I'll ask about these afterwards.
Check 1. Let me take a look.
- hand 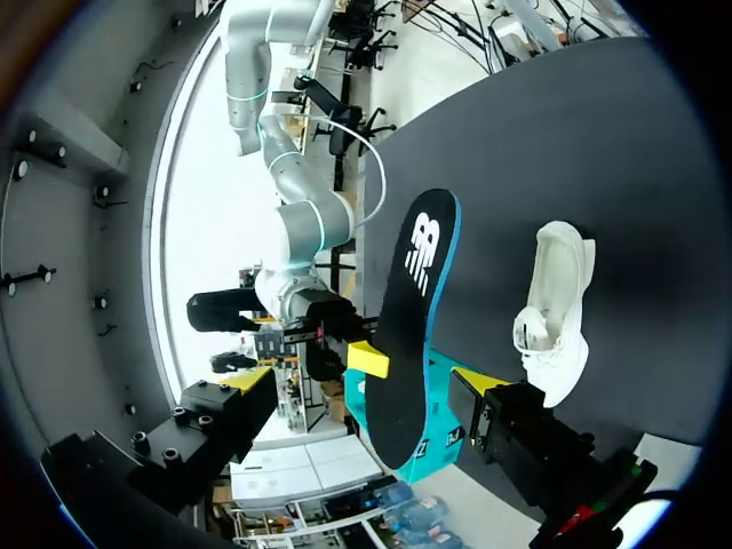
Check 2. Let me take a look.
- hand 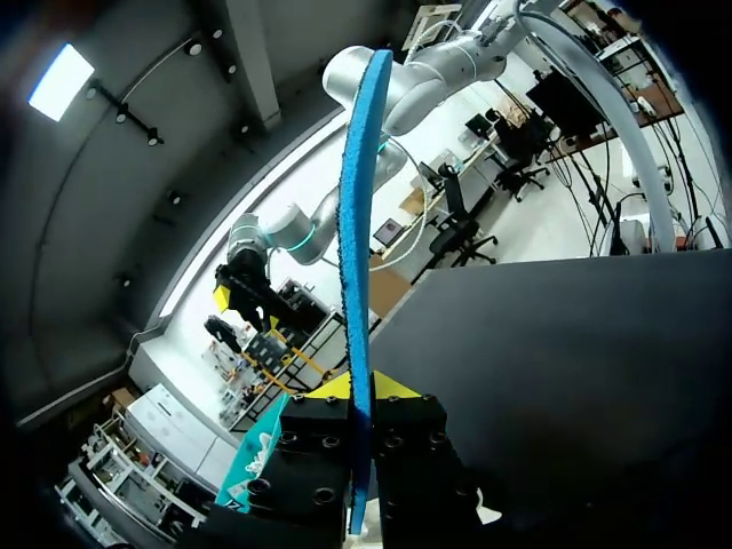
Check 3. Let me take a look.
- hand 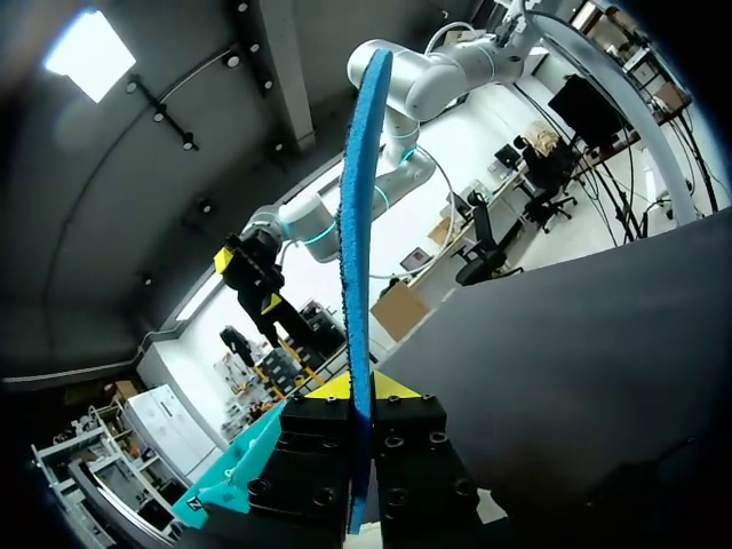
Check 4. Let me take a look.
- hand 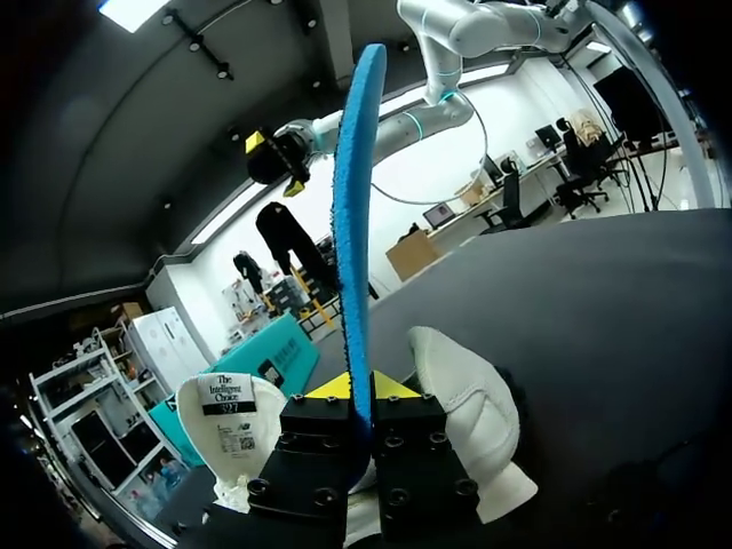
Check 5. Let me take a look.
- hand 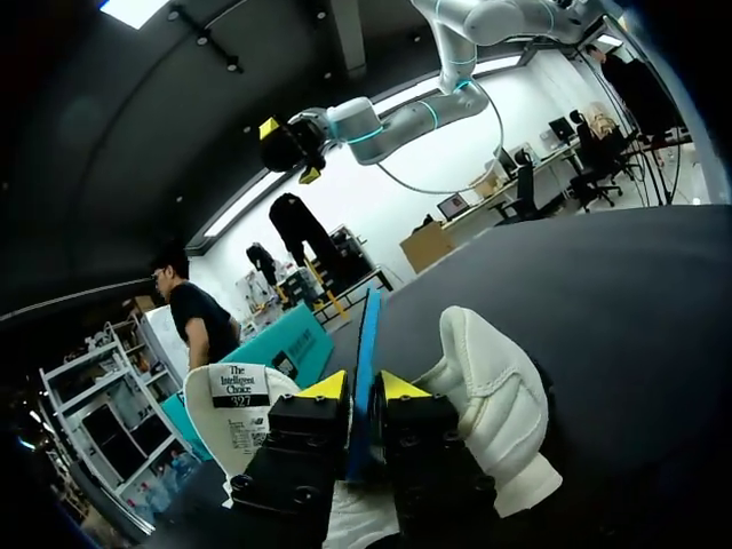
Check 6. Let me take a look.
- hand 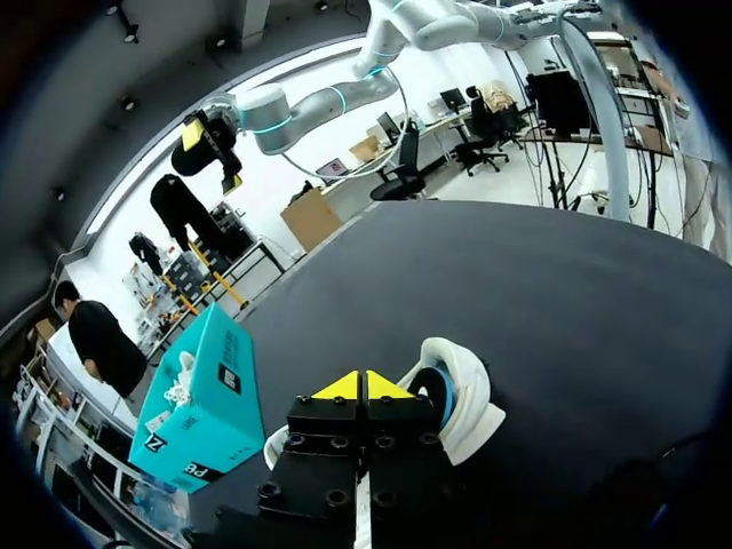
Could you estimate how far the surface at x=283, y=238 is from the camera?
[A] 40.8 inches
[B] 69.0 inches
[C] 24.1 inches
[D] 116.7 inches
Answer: D
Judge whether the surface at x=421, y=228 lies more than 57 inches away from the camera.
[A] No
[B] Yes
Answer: A
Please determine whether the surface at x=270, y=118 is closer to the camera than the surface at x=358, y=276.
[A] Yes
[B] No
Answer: A
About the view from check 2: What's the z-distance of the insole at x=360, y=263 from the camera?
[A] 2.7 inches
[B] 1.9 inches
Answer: A
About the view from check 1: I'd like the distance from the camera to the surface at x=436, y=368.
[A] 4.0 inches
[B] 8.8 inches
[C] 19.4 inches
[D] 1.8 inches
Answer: C
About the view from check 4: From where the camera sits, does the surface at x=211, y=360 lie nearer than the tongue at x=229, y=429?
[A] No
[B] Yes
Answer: A
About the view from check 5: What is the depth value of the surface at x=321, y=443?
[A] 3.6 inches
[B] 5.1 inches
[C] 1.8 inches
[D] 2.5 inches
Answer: D
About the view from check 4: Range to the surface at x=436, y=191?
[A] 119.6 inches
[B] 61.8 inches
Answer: A
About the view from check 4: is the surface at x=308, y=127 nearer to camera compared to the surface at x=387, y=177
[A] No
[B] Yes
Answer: B
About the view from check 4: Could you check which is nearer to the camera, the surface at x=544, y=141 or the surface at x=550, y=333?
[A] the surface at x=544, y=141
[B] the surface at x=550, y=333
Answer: B
